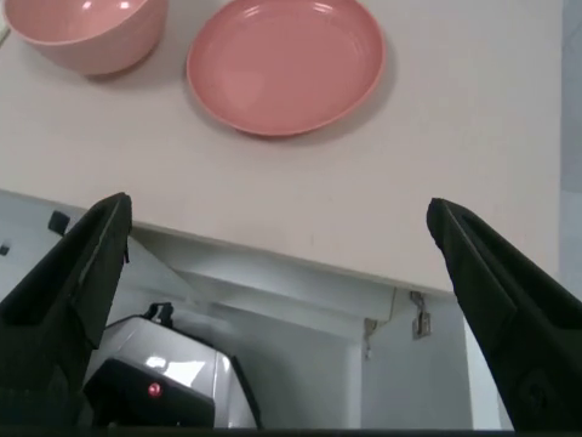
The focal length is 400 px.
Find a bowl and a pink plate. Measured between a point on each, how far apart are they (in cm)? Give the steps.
Bowl: pixel (86, 47), depth: about 32.9 cm
Pink plate: pixel (285, 60), depth: about 38.5 cm
Gap across the image: about 16.9 cm
Depth gap = 38.5 - 32.9 = 5.6 cm
Straight-line distance = sqrt(gap across the image^2 + depth gap^2) = sqrt(16.9^2 + 5.6^2) = 17.8 cm
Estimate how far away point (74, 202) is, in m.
0.347
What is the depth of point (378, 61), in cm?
34.7
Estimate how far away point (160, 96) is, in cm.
38.2
